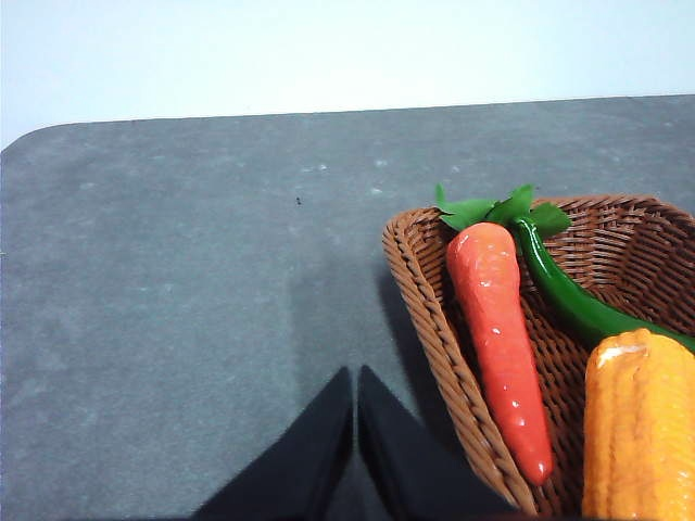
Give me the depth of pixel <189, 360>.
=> 30 cm or so.
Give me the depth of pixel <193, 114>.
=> 70 cm or so.
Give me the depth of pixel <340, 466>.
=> 9 cm or so.
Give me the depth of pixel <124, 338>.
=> 31 cm or so.
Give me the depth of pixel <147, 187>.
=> 51 cm or so.
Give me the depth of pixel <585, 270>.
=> 34 cm or so.
